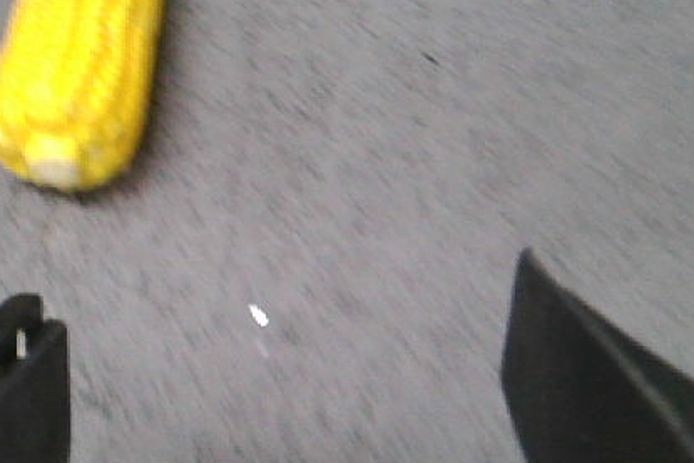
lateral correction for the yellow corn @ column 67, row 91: left
